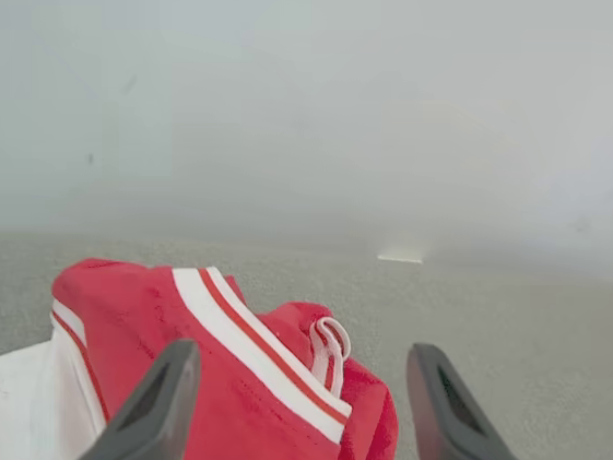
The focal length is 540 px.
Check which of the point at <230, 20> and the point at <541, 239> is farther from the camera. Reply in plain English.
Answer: Seen from the camera, of the point at <230, 20> and the point at <541, 239> the further one is the point at <541, 239>.
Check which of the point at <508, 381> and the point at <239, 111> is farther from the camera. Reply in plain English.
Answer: Seen from the camera, of the point at <508, 381> and the point at <239, 111> the further one is the point at <239, 111>.
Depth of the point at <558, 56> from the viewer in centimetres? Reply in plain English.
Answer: As far as I can tell, the point at <558, 56> is 55.2 cm from the camera.
